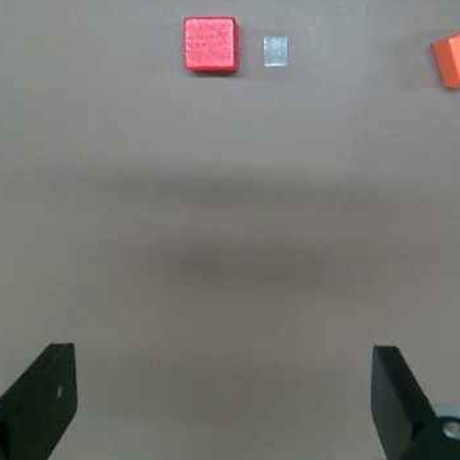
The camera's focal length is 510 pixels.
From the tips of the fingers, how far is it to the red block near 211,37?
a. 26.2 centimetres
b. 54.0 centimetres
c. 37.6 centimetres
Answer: c
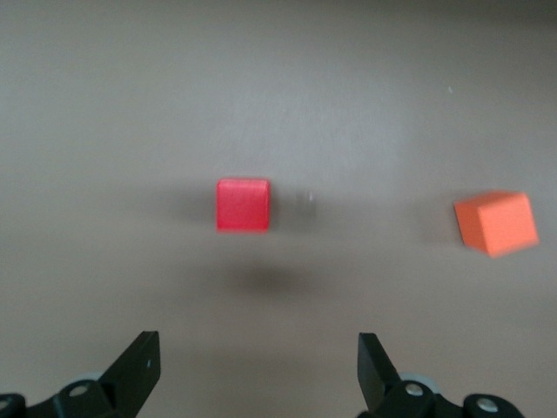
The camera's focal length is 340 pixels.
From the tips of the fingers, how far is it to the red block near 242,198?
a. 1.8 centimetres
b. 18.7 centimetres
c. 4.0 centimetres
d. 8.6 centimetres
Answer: b
